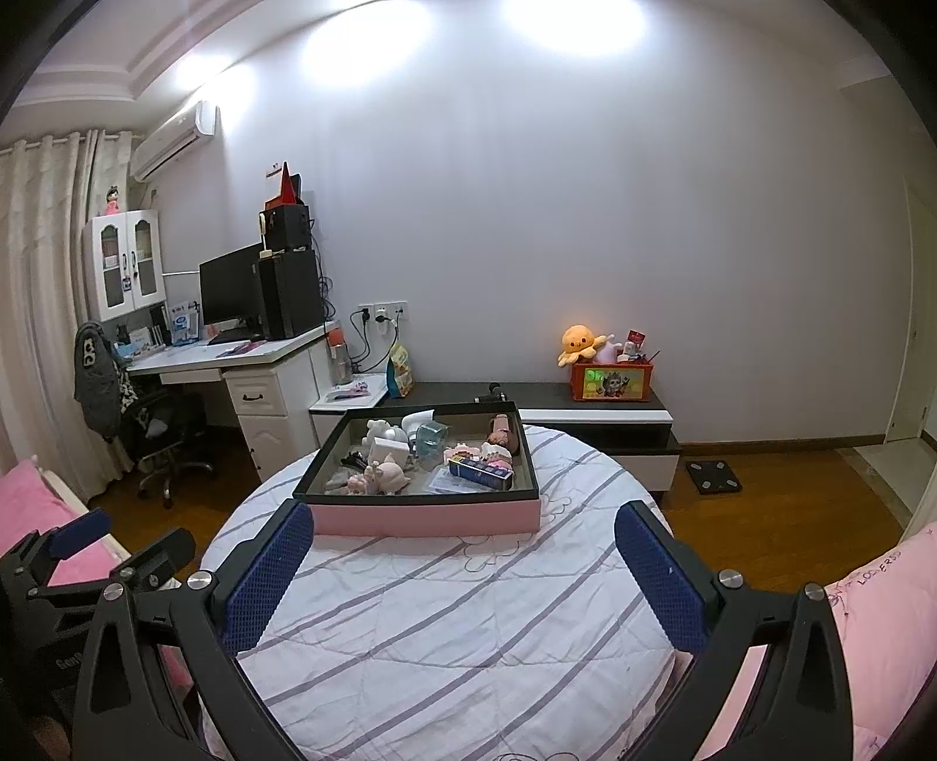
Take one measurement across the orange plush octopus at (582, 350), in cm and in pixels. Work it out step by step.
Real span ≈ 14.4 cm
Endpoints: (561, 341), (594, 356)
Apparent span = √((594 − 561)² + (356 − 341)²) = 36 px
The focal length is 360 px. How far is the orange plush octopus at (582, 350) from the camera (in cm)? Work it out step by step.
Distance from the camera = focal length × real span ÷ apparent span = 360 × 14.4 ÷ 36 = 144.0 cm
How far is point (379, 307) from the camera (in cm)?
161.6
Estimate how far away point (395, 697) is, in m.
0.206
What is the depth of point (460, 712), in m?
0.193
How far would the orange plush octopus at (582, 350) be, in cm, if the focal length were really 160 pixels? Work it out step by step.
Distance from the camera = focal length × real span ÷ apparent span = 160 × 14.4 ÷ 36 = 64.0 cm
